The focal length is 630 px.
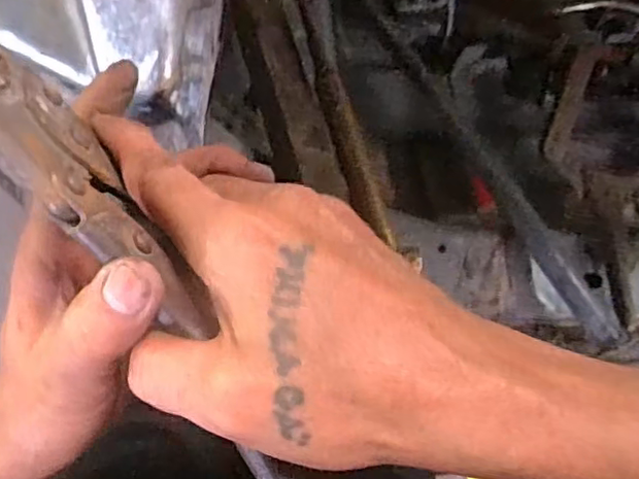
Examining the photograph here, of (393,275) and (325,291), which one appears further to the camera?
(393,275)

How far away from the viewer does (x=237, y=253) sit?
19.0 centimetres

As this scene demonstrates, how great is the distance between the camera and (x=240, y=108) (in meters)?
0.692

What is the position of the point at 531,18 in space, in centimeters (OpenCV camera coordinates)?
(21.6, -22.8, 77.6)

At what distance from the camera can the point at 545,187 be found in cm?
71.7

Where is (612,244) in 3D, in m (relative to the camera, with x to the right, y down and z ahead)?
(0.282, 0.013, 0.693)

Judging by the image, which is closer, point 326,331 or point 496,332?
point 326,331

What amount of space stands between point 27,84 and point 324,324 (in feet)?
0.433

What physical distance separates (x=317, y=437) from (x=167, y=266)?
0.074 metres

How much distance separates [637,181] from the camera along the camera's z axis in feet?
2.383

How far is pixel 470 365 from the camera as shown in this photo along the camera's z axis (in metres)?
0.197

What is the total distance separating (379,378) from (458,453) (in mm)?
34

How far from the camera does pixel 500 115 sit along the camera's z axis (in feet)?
2.468

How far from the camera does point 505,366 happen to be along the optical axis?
0.206 m

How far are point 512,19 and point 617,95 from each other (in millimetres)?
136

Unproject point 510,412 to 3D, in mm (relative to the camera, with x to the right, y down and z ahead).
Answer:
(55, 53, 195)

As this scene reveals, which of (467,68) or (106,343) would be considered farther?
(467,68)

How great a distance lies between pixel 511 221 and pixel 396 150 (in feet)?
0.497

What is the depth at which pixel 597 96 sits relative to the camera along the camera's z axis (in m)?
0.751

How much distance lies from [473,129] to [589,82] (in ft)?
0.401

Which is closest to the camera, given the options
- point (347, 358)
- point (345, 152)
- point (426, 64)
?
point (347, 358)

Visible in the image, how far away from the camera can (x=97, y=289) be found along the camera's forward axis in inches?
7.42

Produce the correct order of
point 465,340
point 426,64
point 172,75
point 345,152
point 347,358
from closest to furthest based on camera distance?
point 347,358 → point 465,340 → point 172,75 → point 345,152 → point 426,64
